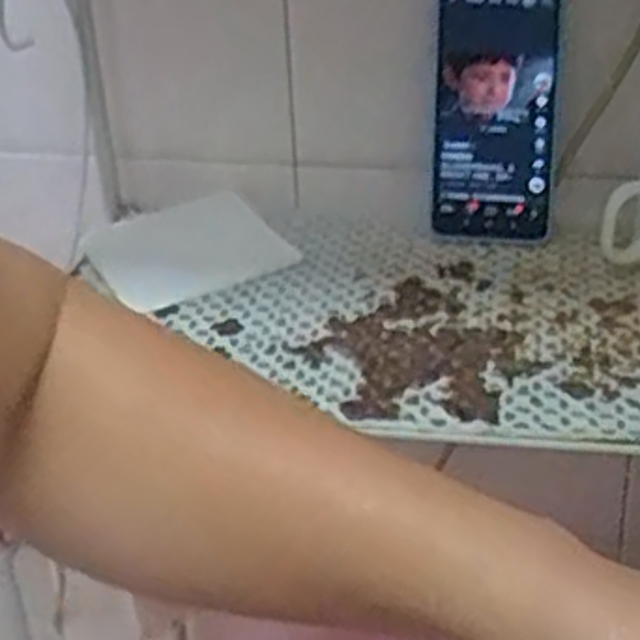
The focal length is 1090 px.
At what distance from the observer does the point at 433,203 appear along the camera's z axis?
0.707m

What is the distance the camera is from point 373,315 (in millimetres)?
636

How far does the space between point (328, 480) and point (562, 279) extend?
1.146 feet

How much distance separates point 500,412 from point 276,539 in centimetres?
23.7

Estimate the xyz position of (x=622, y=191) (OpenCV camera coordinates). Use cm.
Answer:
(18.3, -7.7, 64.4)

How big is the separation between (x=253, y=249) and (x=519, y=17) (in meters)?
0.228

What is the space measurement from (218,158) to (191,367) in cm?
42.6

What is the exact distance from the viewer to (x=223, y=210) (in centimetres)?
75.5

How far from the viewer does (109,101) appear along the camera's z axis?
0.738 meters

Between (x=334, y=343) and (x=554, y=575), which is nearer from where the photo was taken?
(x=554, y=575)

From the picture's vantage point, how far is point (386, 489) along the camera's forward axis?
1.134ft

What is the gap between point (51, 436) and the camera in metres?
0.358

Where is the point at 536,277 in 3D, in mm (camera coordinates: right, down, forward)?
(133, -26, 660)

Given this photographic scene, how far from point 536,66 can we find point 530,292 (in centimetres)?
14.2

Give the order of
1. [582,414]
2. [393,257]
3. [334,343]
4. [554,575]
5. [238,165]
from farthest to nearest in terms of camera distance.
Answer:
[238,165] → [393,257] → [334,343] → [582,414] → [554,575]

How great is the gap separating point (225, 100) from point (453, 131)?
0.171 metres

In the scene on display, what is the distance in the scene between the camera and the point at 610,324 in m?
0.615

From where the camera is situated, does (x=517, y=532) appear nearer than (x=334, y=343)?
Yes

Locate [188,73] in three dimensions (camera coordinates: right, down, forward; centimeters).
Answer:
(-9.1, -17.1, 75.4)

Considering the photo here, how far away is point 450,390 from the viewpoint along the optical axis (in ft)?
1.880

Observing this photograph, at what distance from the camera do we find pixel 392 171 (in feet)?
2.349

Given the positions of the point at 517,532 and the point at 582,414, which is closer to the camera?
the point at 517,532

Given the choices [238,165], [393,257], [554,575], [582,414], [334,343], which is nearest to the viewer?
[554,575]
